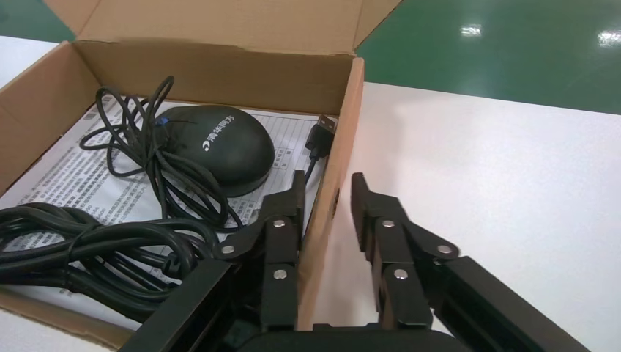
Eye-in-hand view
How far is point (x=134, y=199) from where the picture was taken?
Approx. 20.8 centimeters.
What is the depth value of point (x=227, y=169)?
Approx. 17.5 centimeters.
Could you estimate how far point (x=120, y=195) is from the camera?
Approx. 20.8 centimeters.
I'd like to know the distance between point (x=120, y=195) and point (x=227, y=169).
Approx. 8.8 centimeters.
